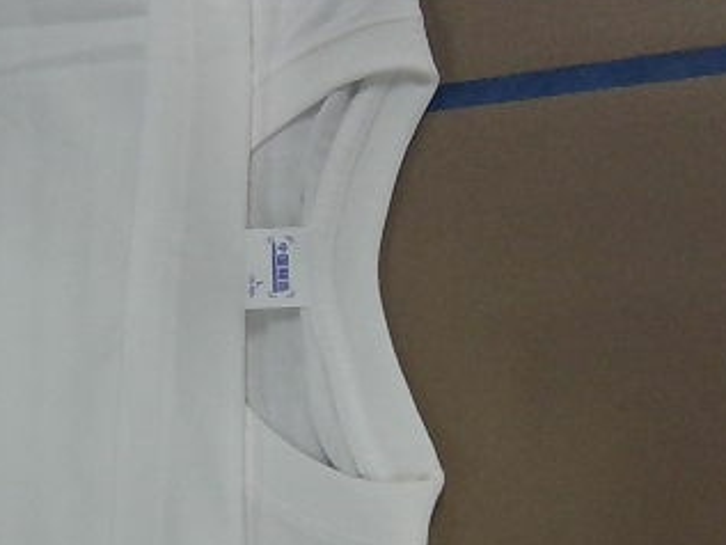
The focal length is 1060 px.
> Check whether the distance from the camera to point (296, 5) exceeds 310 mm.
[A] Yes [B] No
[A] Yes
> Check whether the distance from the camera to point (156, 17) exceeds 900 mm.
[A] Yes [B] No
[B] No
> Check whether the distance from the camera to point (179, 17) exceeds 900 mm.
[A] Yes [B] No
[B] No
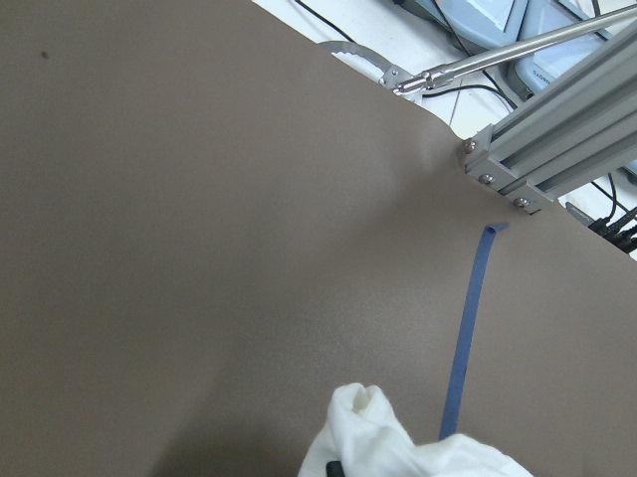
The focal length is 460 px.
> Check whether the distance from the camera to point (256, 63) exceeds 500 mm.
[A] Yes [B] No
[B] No
> Check whether the distance from the camera to point (29, 14) exceeds 390 mm.
[A] No [B] Yes
[A] No
> Check whether the distance from the camera to point (167, 374) exceeds 420 mm.
[A] Yes [B] No
[B] No
